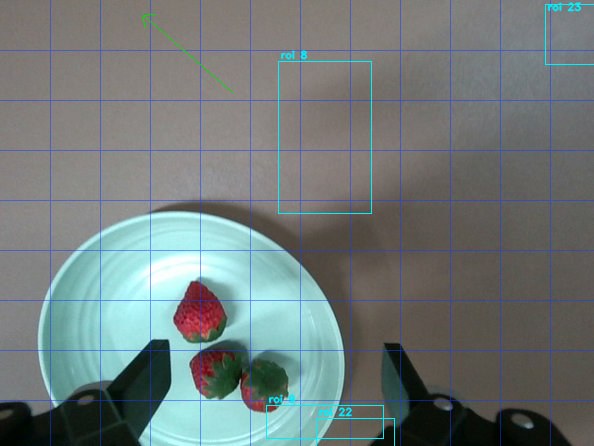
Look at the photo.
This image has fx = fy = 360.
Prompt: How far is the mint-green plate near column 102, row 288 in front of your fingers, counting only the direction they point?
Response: 7.7 cm

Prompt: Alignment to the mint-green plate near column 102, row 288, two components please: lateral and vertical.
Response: 12.2 cm left / 1.4 cm up

